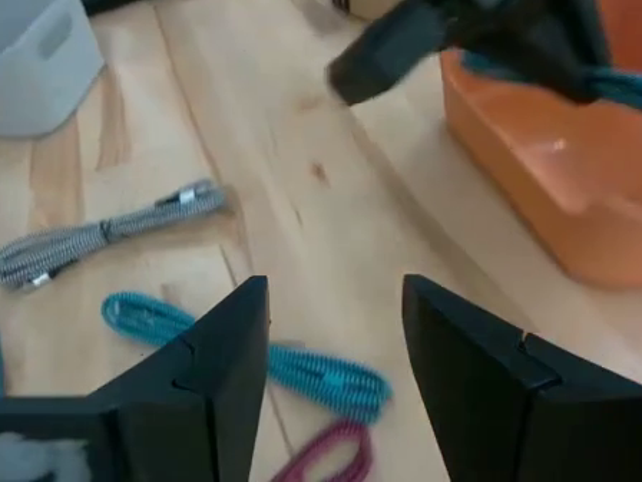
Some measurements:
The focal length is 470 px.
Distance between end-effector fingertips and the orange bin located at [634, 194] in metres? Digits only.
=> 0.262
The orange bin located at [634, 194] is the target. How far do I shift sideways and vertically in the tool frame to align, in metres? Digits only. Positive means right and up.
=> [0.193, -0.029]
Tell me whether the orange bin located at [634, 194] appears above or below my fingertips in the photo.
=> above
